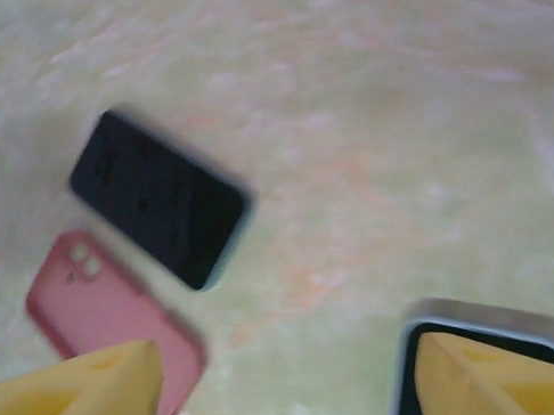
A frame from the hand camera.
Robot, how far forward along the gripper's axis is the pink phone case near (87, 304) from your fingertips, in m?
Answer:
Roughly 0.179 meters.
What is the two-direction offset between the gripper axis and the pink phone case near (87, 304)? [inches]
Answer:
Shift 5.5 inches to the left and 5.4 inches down.
